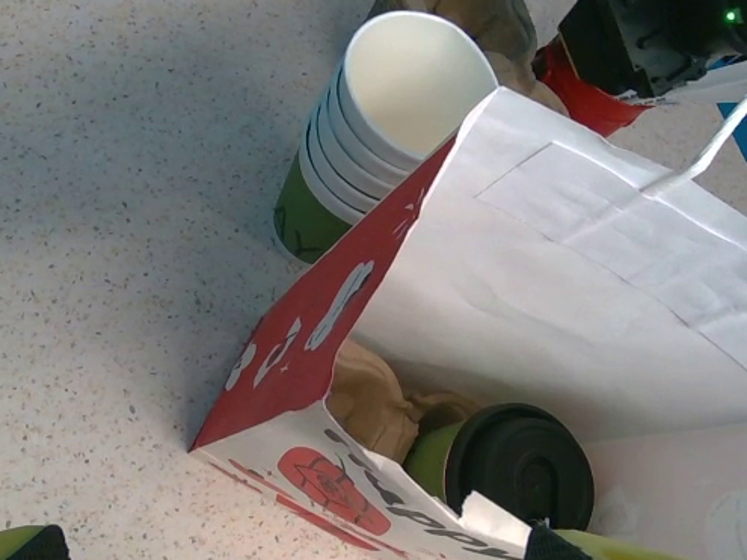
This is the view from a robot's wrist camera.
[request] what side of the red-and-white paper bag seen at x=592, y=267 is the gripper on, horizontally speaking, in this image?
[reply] left
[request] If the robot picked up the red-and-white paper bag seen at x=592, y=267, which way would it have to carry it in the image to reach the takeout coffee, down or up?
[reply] down
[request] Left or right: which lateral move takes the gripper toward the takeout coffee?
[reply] right
